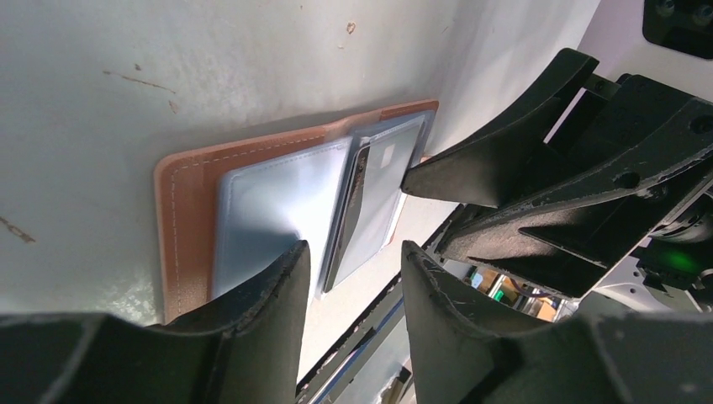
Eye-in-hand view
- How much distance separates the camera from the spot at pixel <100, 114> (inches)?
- 2.9 in
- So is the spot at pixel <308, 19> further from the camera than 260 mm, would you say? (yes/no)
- no
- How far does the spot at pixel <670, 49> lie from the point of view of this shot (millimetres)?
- 179 mm
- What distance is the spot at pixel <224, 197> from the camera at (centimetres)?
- 10.7 cm
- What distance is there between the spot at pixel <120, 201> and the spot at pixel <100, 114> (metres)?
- 0.023 m
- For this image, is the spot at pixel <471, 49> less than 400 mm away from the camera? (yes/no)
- yes
